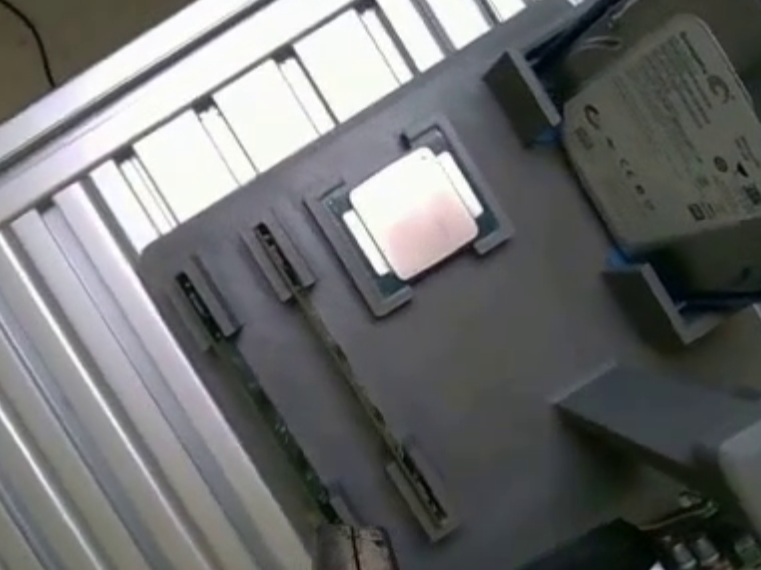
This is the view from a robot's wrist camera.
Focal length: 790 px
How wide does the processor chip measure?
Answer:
Somewhere near 5 cm.
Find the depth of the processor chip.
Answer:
Its depth is about 31 cm.
